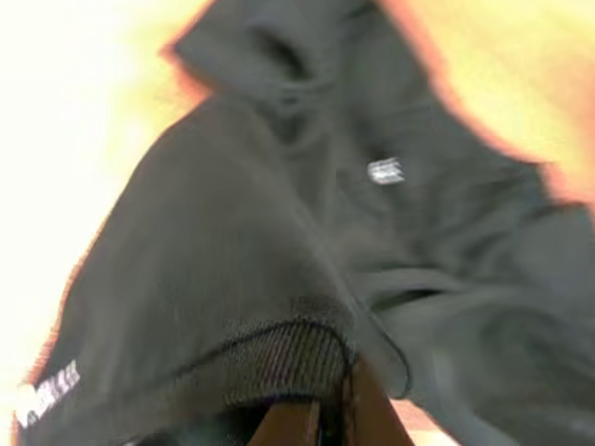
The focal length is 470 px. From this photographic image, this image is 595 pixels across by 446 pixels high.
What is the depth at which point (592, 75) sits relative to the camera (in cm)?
51.3

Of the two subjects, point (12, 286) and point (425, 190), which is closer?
point (12, 286)

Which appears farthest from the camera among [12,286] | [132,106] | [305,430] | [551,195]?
[551,195]

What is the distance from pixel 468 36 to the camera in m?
0.43

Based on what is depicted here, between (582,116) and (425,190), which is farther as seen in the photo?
(582,116)

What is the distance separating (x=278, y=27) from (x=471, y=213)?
220mm

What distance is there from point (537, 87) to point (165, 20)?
0.38 m

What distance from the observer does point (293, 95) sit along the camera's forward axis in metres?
0.33

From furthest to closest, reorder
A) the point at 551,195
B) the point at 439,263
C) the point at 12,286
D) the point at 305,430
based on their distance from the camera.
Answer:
the point at 551,195
the point at 439,263
the point at 12,286
the point at 305,430

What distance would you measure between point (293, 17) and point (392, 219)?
0.17 m

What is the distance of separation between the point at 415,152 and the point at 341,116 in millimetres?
74

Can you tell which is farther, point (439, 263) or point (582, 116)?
point (582, 116)

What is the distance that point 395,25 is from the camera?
14.87 inches

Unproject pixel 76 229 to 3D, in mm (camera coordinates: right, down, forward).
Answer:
(-128, 4, 280)

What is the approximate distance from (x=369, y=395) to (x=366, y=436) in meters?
0.01

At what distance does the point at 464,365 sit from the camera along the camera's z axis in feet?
1.16

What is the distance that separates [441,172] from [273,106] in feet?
0.52

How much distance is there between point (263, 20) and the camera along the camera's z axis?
0.32 meters

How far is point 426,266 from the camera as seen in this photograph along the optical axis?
0.38 meters

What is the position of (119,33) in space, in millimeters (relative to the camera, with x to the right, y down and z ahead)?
(-112, -120, 299)

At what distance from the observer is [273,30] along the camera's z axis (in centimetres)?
32.6

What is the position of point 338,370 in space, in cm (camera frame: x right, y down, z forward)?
(0.7, 2.6, 8.2)

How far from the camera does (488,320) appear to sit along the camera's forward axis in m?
0.37
